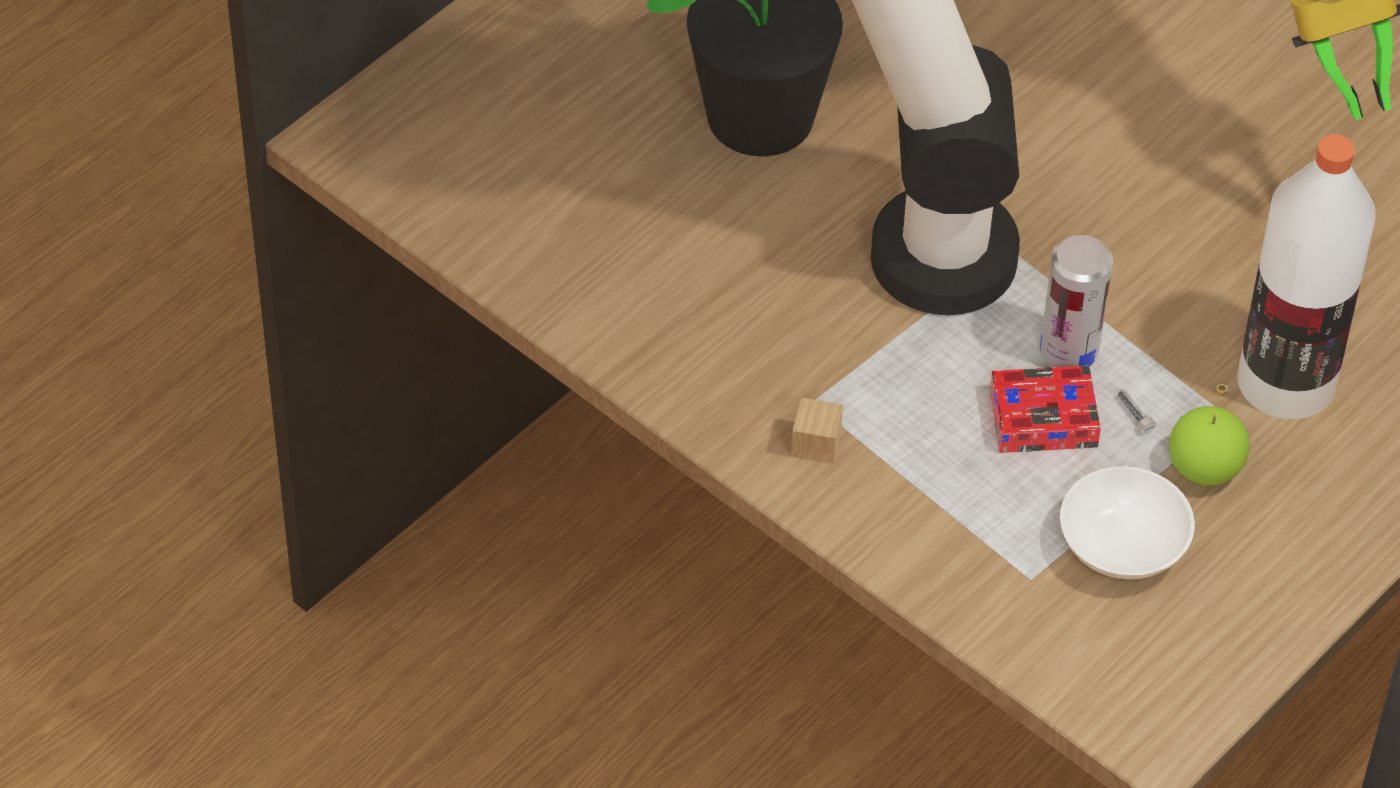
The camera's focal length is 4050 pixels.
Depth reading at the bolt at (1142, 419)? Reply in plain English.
Its depth is about 354 centimetres.
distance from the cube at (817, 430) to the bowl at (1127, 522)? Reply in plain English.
Around 28 centimetres, point to point.
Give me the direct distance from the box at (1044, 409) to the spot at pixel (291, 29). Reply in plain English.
That's roughly 76 centimetres.
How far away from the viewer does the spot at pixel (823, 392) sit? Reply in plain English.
357 centimetres, roughly.
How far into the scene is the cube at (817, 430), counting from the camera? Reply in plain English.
350 centimetres, roughly.
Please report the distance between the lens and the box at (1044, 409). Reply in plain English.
353 centimetres, roughly.
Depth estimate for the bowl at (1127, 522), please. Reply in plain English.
About 349 centimetres.
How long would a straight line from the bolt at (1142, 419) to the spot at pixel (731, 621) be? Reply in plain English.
Best guess: 89 centimetres.
